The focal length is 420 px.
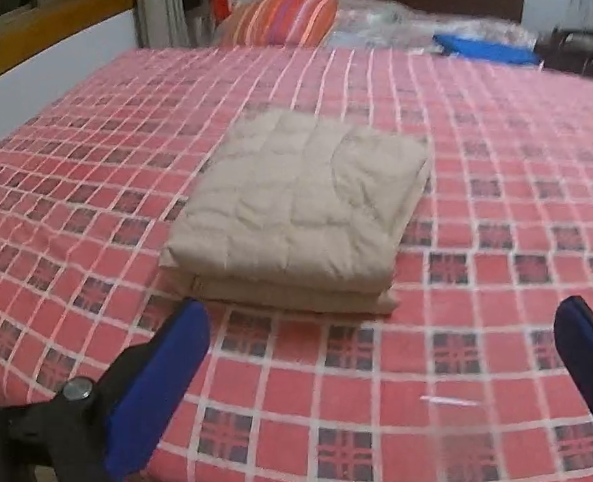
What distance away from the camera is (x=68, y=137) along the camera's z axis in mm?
737

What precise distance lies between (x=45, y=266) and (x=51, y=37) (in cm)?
167.6

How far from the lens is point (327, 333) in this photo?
0.380 m

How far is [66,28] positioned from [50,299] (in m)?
1.820

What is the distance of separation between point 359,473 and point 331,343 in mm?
124

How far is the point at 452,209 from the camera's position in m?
0.493

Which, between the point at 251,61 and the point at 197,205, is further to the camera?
the point at 251,61

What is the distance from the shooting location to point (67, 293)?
432 millimetres

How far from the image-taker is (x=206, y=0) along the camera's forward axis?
246.3 centimetres

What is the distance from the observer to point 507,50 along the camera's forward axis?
66.38 inches

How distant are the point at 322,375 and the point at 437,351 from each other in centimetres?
10.4

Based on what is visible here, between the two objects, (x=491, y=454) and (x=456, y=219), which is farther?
(x=456, y=219)

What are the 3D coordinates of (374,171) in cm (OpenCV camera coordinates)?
(8.1, -7.1, 42.4)

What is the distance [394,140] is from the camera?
478mm

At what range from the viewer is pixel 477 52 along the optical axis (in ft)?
5.467

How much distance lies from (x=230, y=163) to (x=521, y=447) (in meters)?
0.390

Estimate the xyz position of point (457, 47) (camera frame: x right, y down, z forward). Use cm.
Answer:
(73.2, -90.6, 170.2)

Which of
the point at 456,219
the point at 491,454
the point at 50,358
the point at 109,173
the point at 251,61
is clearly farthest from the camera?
the point at 251,61

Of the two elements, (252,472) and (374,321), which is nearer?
(252,472)

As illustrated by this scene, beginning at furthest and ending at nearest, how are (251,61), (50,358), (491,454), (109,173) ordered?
(251,61) → (109,173) → (50,358) → (491,454)

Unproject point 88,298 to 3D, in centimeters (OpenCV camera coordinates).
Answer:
(-23.6, 6.9, 42.6)

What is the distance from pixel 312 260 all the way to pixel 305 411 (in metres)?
0.126

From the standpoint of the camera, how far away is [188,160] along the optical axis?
0.623 meters
